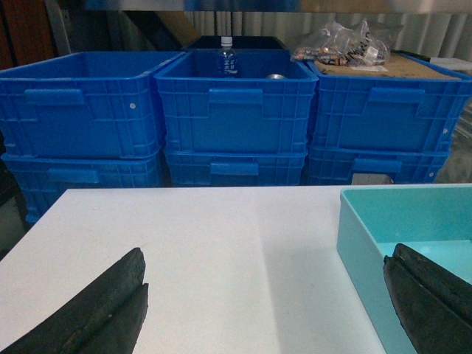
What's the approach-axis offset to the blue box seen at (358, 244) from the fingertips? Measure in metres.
roughly 0.202 metres
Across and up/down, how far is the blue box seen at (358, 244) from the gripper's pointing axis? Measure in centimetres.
13.3 centimetres to the right; 18.0 centimetres down
